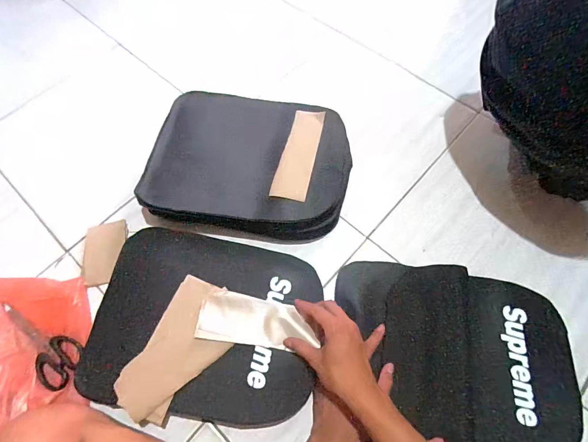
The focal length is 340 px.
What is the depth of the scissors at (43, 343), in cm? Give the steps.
Opposite edges: (3, 307), (82, 348)
Actual size across the view ≈ 14.4 cm
Size in the image = √((82 − 3)² + (348 − 307)²) = 89 px
Distance from the camera = focal length × actual size ÷ size in the image = 340 × 14.4 ÷ 89 = 55.0 cm
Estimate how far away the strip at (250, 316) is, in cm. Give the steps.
Opposite edges: (196, 324), (319, 341)
Actual size across the view ≈ 19.5 cm
Size in the image = √((319 − 196)² + (341 − 324)²) = 124 px
Distance from the camera = focal length × actual size ÷ size in the image = 340 × 19.5 ÷ 124 = 53.5 cm
